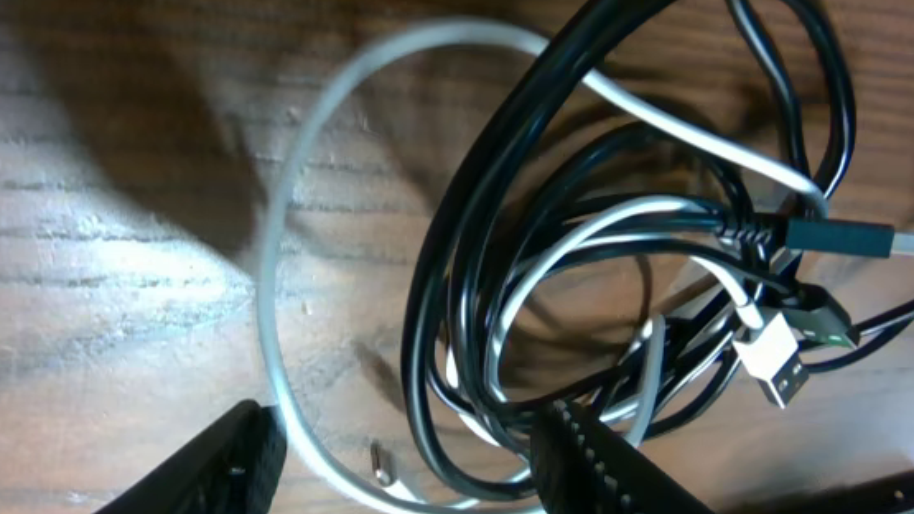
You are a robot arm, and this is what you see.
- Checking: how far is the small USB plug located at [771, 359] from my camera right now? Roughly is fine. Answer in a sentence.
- The small USB plug located at [771, 359] sits about 14 cm away.
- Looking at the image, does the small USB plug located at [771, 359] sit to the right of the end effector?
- Yes.
